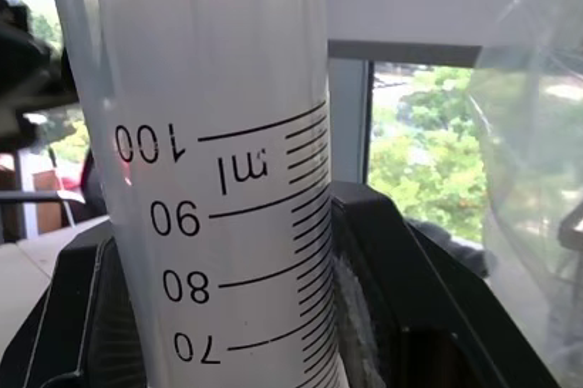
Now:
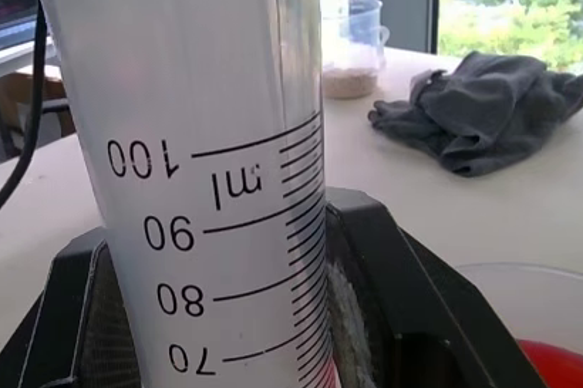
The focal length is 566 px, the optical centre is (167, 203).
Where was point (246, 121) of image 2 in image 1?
moved
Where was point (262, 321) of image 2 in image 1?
moved
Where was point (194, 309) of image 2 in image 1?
moved
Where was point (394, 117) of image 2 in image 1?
hidden
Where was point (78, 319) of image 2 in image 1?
on the gripper
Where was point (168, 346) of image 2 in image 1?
moved
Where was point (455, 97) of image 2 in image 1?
hidden
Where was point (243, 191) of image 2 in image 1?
moved
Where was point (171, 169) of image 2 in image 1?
moved
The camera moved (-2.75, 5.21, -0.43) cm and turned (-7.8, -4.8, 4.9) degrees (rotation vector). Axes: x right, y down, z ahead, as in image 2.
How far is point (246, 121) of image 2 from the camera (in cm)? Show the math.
Same point in image 1: it moved, so can't triangulate
Depth by eye ≈ 6.6 cm
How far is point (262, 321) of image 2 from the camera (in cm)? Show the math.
Same point in image 1: it moved, so can't triangulate
Depth by eye ≈ 7.7 cm
